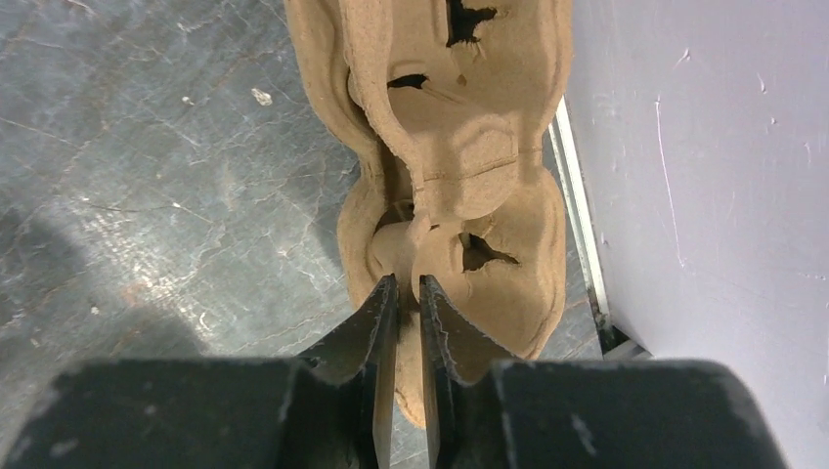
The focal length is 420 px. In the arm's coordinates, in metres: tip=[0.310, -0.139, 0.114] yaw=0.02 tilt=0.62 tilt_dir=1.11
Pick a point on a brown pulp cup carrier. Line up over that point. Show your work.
Brown pulp cup carrier: pixel (459, 147)
Spot straight below the gripper: (389, 257)
Error right in the picture ≈ 0.022 m
Error up in the picture ≈ 0.046 m
Picture right, in the arm's axes = (cos(yaw), sin(yaw)) = (cos(0.02), sin(0.02)) = (1.000, 0.020)
Picture up, in the arm's axes = (-sin(yaw), cos(yaw)) = (-0.020, 1.000)
Move = error right · picture right + error up · picture up = 0.022 · (1.000, 0.020) + 0.046 · (-0.020, 1.000) = (0.021, 0.046) m
Target = tip + move = (0.310, -0.139) + (0.021, 0.046) = (0.331, -0.093) m
Distance to move = √(0.021² + 0.046²) = 0.051 m
Lined up already (within 0.02 m)? 0.051 ≥ 0.02, so no
